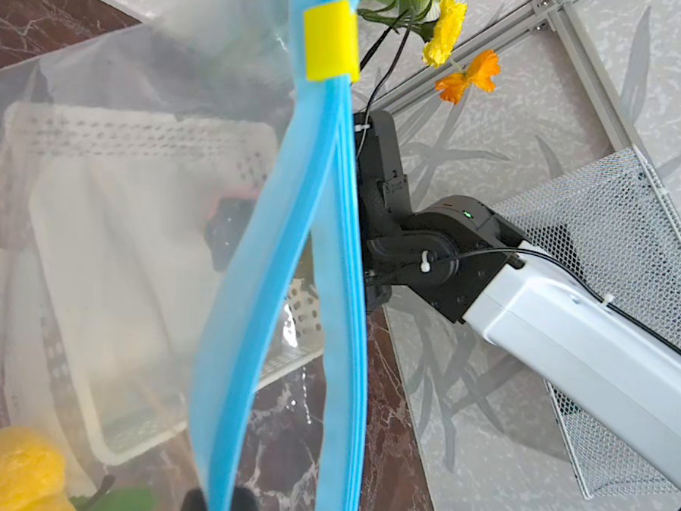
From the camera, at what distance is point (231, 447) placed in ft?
0.245

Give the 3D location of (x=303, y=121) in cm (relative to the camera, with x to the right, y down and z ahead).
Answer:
(-0.6, -2.0, 8.0)

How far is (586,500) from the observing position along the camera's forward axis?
785mm

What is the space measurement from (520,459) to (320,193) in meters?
0.835

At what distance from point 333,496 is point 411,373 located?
83.0 cm

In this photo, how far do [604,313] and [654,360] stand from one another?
0.034 metres

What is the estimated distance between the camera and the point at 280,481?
0.554 m

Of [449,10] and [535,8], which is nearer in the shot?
[449,10]

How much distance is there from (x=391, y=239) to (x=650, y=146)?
56.8cm

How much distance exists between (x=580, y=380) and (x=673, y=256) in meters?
0.442

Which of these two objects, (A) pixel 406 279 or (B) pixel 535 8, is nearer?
(A) pixel 406 279

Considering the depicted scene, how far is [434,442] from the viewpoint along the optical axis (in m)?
0.894

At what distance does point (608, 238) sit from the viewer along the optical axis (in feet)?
2.513

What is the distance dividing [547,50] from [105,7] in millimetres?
668

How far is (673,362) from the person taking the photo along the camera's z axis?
1.181ft

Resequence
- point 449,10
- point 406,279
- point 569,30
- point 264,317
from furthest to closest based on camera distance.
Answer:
point 569,30 > point 449,10 > point 406,279 > point 264,317

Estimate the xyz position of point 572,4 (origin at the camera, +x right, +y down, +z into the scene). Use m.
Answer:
(0.331, -0.353, 0.843)

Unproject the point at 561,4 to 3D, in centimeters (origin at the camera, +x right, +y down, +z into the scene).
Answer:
(31.3, -35.2, 83.6)

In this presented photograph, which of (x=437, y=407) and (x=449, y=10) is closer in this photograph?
(x=449, y=10)

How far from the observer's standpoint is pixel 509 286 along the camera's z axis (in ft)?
1.200

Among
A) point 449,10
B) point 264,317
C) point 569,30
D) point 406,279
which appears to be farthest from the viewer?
point 569,30

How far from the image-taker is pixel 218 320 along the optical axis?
0.080m

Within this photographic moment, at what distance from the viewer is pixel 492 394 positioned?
2.820ft
